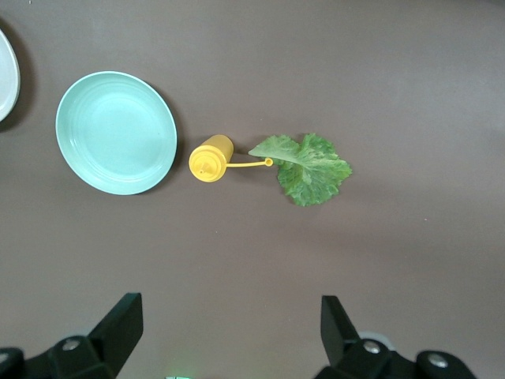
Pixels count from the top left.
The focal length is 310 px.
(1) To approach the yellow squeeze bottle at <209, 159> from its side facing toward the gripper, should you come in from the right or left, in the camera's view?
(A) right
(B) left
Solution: A
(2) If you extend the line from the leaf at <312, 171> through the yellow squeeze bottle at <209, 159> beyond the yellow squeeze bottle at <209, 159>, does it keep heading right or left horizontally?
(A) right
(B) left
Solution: B
